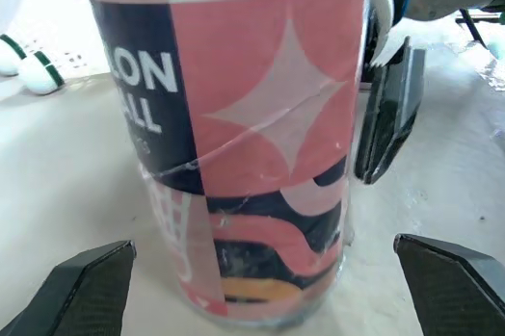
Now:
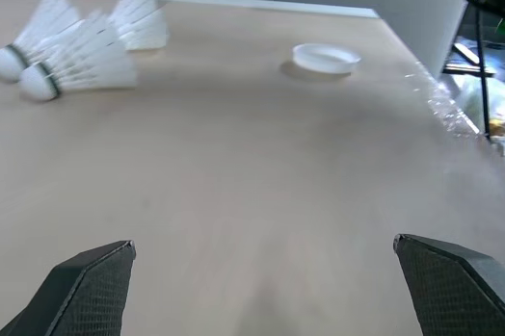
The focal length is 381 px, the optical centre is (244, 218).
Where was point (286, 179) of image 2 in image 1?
hidden
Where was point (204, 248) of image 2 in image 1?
hidden
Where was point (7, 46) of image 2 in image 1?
out of view
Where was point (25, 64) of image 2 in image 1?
[21, 56]
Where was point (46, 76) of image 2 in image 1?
[45, 66]
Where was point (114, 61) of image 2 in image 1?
hidden
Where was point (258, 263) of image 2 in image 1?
hidden
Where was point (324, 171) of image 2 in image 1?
hidden
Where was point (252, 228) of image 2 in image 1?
hidden
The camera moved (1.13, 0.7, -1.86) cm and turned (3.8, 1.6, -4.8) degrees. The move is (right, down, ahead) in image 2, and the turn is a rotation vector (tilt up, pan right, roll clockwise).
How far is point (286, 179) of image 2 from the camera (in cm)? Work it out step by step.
In image 1: hidden, so can't triangulate
Depth ≈ 21.8 cm
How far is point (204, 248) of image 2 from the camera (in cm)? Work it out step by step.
In image 1: hidden, so can't triangulate
Depth ≈ 16.9 cm
